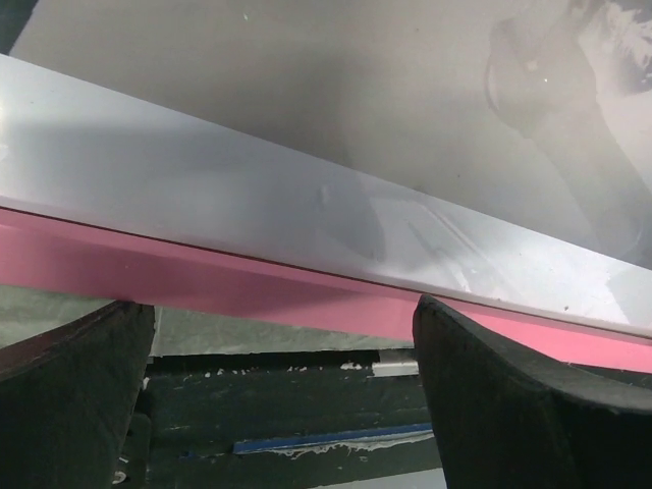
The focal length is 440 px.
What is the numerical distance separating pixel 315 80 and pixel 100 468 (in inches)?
4.39

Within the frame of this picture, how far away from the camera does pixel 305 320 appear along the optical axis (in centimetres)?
15.8

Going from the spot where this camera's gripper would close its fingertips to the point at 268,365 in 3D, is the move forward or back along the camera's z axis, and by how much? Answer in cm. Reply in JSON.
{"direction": "forward", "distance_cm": 4.7}

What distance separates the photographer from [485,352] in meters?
0.095

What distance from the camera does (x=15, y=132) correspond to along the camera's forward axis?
0.098m

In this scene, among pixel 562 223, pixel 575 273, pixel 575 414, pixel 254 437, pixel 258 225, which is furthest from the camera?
pixel 254 437

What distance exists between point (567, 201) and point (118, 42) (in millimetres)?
158

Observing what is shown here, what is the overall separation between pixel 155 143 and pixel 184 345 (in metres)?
0.093

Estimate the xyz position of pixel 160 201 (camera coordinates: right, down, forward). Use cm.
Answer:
(-4.6, -1.2, 11.9)

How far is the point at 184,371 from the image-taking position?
0.183 meters

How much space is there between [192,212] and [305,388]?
121 mm

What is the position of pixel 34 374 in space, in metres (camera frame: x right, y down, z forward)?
(-0.054, 0.024, 0.078)

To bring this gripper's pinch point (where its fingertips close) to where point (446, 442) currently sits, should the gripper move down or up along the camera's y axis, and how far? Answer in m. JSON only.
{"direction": "down", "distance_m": 0.033}

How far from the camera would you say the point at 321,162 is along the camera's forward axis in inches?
5.00

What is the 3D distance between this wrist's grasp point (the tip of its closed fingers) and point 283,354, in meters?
0.054

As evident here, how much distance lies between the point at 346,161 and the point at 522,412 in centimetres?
8.0

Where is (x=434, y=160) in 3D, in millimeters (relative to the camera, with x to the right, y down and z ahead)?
(34, -26, 140)

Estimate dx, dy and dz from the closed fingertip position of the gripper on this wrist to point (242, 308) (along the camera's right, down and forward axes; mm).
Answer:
(-13, 3, -5)

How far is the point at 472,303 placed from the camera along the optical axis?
189mm

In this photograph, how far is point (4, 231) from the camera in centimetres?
10.5

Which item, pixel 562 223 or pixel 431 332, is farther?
pixel 562 223

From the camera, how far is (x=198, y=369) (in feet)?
0.605

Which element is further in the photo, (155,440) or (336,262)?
(155,440)

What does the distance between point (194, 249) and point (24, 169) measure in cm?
4.8

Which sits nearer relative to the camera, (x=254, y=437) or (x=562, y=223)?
(x=562, y=223)

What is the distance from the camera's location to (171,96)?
0.104 m

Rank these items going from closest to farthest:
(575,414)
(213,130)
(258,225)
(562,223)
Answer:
1. (575,414)
2. (213,130)
3. (258,225)
4. (562,223)
